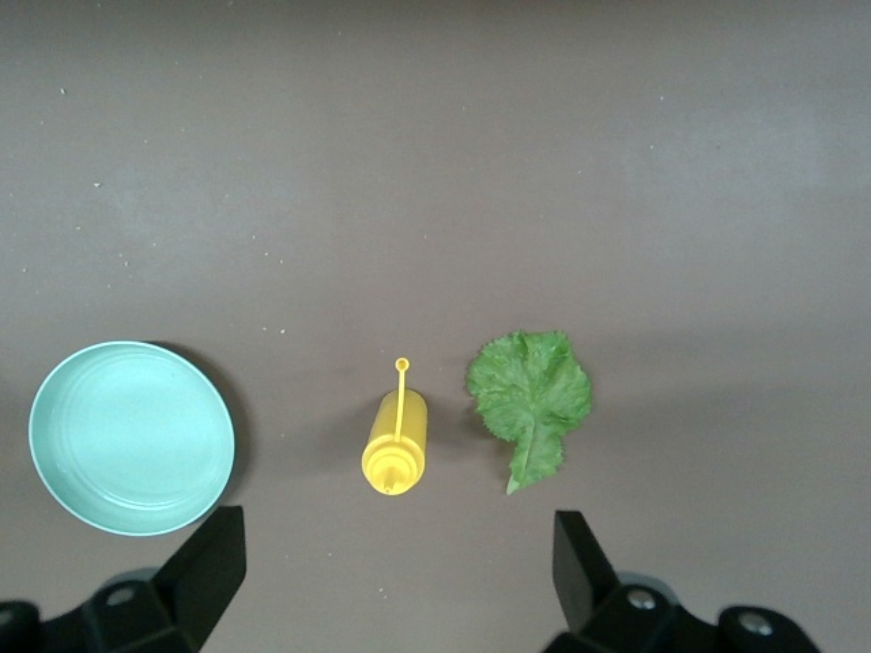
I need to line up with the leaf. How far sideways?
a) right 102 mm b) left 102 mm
a) right 102 mm
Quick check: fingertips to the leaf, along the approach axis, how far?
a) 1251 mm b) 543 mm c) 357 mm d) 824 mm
c) 357 mm
